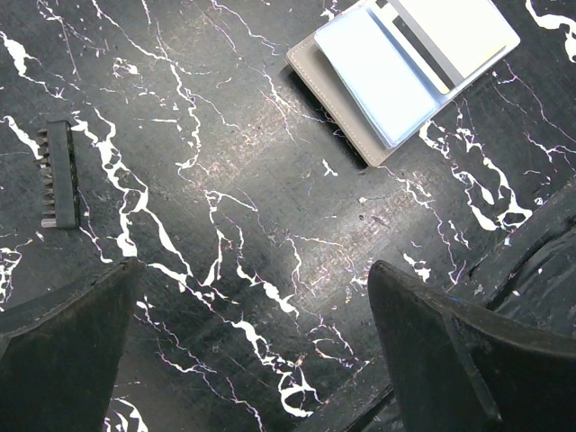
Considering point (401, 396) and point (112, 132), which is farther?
point (112, 132)

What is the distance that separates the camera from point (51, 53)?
0.894 feet

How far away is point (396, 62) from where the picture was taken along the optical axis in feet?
0.96

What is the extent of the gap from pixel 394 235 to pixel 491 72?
15.1 cm

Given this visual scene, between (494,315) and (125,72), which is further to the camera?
(125,72)

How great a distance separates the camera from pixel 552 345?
7.1cm

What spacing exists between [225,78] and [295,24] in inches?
2.69

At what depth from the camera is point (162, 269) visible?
27.9cm

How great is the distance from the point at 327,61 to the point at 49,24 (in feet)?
0.68

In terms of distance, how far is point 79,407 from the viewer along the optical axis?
0.10 m

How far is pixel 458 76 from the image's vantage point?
0.29 meters

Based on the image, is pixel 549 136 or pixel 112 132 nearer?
pixel 112 132

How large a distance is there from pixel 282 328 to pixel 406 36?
0.23 metres

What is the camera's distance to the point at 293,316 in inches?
11.48

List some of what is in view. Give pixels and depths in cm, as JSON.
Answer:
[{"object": "blue card", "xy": [377, 72], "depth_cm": 29.2}, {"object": "card holder", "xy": [338, 112], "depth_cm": 28.5}]

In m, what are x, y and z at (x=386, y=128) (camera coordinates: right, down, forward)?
(0.070, -0.063, 0.287)

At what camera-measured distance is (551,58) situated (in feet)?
1.06

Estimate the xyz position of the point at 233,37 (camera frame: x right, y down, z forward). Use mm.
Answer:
(-41, -134, 291)
